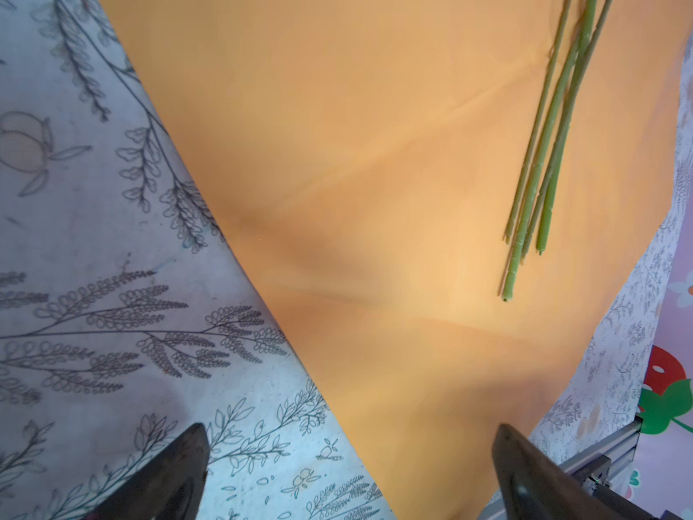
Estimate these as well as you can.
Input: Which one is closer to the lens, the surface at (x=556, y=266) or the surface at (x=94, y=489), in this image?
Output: The surface at (x=94, y=489)
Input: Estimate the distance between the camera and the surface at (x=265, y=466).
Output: 12.1 centimetres
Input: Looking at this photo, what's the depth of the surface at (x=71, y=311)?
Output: 8.3 centimetres
